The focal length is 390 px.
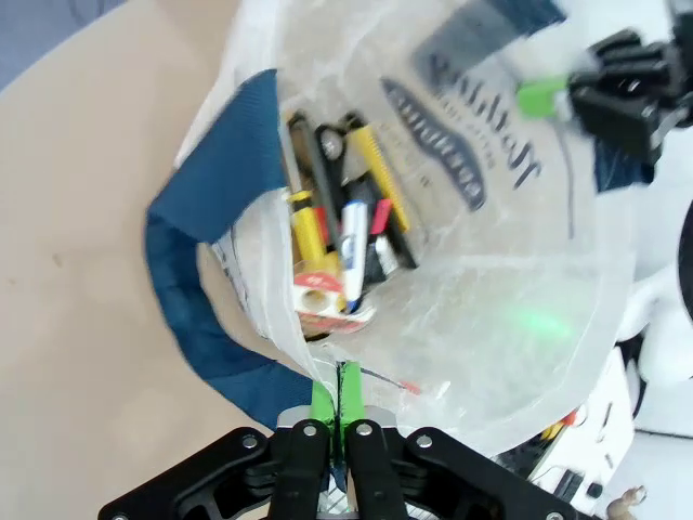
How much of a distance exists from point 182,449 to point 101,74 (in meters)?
0.413

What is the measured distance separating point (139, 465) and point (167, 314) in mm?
176

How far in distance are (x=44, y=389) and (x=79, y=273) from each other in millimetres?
131

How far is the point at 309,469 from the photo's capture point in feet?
0.281

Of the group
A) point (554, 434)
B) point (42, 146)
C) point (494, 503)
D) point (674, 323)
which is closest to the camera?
point (494, 503)

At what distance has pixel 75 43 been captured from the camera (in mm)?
284

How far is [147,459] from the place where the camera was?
35.9 centimetres

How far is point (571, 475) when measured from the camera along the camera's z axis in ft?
2.707

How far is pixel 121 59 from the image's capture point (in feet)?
1.028

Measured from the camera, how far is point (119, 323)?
0.344m

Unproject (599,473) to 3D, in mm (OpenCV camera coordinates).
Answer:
(742, 583, 919)

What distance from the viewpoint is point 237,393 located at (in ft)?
1.317

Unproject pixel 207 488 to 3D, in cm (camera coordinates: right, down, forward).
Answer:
(-3.5, 5.0, 8.1)

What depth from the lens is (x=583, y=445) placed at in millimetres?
859

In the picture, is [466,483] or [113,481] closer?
[466,483]

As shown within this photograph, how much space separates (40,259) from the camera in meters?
0.300

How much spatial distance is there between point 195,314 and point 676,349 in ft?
2.416

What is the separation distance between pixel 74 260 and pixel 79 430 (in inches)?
7.11

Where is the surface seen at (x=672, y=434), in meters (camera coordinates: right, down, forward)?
(1.635, 0.788, 1.410)

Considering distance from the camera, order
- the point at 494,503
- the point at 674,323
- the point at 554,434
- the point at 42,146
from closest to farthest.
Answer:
the point at 494,503
the point at 42,146
the point at 674,323
the point at 554,434

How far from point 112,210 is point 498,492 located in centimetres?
39.3

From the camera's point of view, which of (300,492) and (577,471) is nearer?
(300,492)

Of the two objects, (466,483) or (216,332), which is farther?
(216,332)
